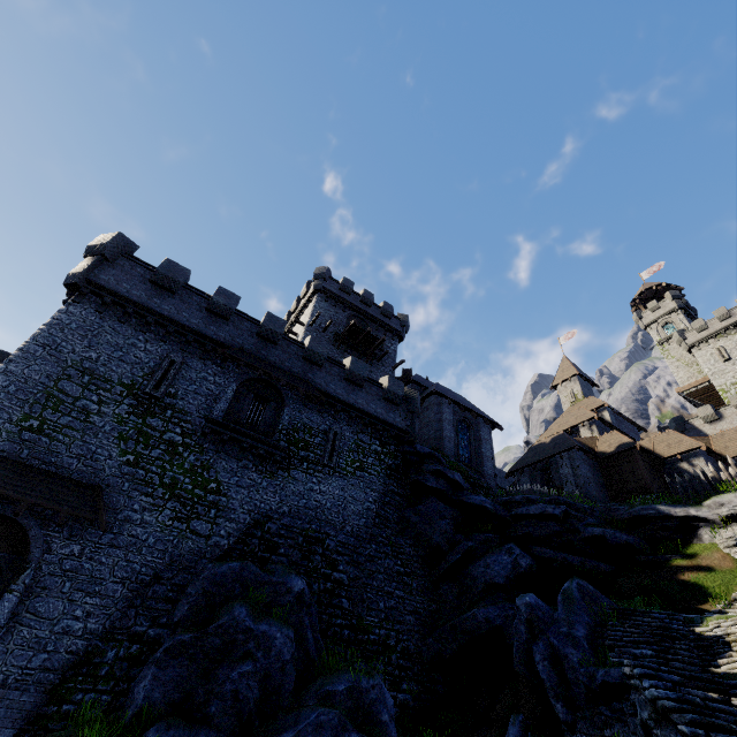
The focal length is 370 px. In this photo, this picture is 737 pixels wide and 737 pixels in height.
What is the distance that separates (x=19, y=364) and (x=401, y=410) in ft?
63.6

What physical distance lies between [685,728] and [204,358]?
2045 cm

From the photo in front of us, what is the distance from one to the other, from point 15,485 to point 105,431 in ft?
10.7

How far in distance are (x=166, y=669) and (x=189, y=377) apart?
11833 mm

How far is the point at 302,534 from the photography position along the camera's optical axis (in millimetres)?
17047

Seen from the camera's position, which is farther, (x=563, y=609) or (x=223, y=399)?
(x=223, y=399)

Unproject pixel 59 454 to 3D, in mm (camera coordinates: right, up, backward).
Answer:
(-11734, -3256, -13984)

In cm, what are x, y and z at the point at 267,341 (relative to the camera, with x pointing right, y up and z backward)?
(-593, 159, -2169)

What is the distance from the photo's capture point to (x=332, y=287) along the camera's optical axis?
3678 cm

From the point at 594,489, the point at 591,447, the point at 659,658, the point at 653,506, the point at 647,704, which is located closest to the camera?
the point at 647,704

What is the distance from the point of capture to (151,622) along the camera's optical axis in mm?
12484

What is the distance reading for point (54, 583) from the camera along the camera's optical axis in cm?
1217

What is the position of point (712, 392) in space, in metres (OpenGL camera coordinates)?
(45.47, -3.12, -48.75)

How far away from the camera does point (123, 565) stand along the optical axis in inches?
525

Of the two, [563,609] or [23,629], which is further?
[563,609]

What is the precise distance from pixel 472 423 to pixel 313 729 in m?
22.3

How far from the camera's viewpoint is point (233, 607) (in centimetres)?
1158

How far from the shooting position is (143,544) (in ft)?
45.8

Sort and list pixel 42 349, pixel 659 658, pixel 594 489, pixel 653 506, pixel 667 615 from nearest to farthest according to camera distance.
1. pixel 659 658
2. pixel 667 615
3. pixel 42 349
4. pixel 653 506
5. pixel 594 489

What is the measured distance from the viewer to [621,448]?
1154 inches

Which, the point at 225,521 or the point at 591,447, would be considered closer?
the point at 225,521

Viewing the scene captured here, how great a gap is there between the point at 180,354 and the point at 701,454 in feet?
119

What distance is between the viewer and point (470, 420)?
2889 cm
